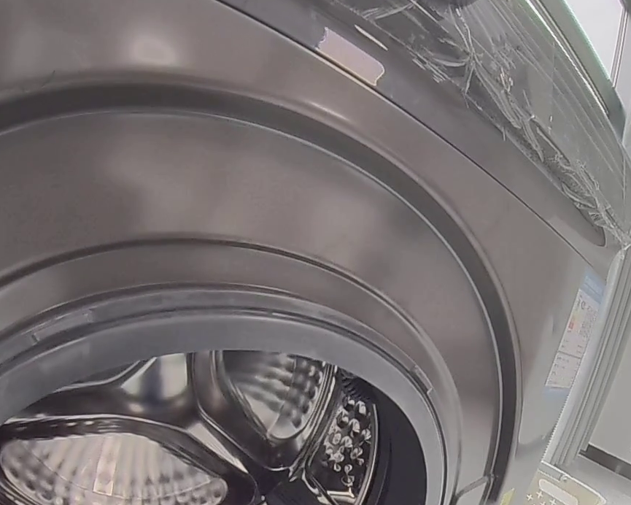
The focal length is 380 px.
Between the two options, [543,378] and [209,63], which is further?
[543,378]

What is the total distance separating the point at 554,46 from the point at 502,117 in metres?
0.10

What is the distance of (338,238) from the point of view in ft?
0.53

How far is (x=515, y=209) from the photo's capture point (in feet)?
0.65

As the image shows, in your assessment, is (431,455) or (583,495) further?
(583,495)

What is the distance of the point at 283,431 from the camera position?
502 millimetres

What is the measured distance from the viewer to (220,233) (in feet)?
0.46

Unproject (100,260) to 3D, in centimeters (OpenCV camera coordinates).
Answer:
(-7.2, 0.1, 12.2)

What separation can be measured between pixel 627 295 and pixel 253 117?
225.5cm

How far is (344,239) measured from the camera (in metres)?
0.16

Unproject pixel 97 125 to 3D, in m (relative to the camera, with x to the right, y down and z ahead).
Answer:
(-0.069, -0.041, 0.115)

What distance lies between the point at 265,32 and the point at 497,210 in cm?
14.1

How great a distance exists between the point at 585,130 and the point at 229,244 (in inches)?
9.76

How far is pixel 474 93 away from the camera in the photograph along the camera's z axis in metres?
0.17

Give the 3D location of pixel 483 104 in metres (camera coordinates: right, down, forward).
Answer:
(0.077, -0.075, 0.170)

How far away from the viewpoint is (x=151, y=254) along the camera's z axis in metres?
0.13

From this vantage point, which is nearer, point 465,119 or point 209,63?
point 209,63

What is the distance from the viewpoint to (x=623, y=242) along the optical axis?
26.4 centimetres

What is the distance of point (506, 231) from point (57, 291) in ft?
0.69

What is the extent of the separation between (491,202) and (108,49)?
0.18m

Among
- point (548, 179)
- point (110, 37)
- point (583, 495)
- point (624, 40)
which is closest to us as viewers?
point (110, 37)

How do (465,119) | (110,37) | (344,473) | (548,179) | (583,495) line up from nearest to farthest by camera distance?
(110,37), (465,119), (548,179), (344,473), (583,495)

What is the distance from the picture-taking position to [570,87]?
0.21 meters
